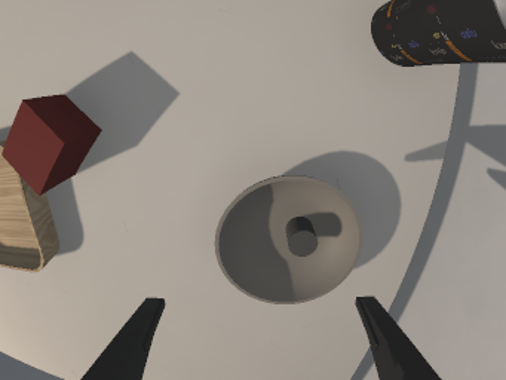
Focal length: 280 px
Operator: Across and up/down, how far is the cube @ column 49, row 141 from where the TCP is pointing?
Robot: Go 145 millimetres left and 72 millimetres up.
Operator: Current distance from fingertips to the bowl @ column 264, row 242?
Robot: Approximately 117 millimetres.
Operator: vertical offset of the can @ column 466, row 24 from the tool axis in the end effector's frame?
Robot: 130 millimetres up.
